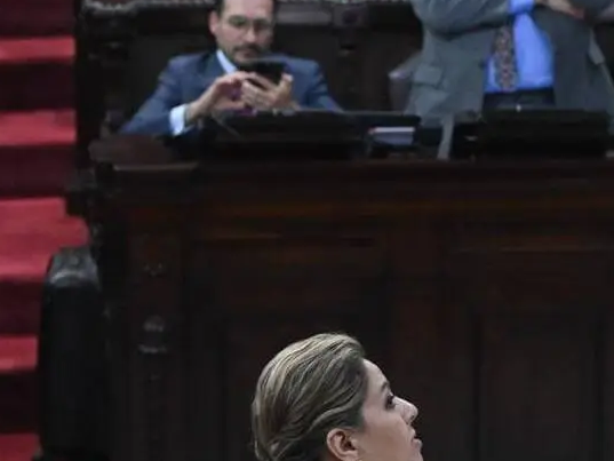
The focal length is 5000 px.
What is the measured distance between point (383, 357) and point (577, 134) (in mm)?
590

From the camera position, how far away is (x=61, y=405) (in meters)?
10.4

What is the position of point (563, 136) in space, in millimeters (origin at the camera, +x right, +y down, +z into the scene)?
(505, -185, 9834)

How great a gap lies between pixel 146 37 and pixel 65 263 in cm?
124

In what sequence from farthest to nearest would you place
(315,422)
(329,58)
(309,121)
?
(329,58) → (309,121) → (315,422)

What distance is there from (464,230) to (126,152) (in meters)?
0.69

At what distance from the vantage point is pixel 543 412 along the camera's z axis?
999 centimetres

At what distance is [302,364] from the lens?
5464mm

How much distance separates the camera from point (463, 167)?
32.2ft

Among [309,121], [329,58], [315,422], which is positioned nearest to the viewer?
[315,422]

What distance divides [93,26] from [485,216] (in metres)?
1.87

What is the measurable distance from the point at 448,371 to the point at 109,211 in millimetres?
758

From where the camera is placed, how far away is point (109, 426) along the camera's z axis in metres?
10.4

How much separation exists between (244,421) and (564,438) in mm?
653

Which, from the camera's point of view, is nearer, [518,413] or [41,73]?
[518,413]

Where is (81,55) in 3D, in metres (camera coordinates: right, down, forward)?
(-0.55, -0.43, 12.19)

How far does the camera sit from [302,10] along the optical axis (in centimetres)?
1155

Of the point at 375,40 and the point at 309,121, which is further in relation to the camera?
the point at 375,40

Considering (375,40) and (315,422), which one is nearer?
(315,422)

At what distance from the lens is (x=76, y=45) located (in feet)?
40.6

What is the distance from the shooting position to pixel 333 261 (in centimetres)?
985

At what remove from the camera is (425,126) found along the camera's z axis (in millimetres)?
10379

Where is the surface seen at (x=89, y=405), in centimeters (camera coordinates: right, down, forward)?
(-45, 36, 1037)
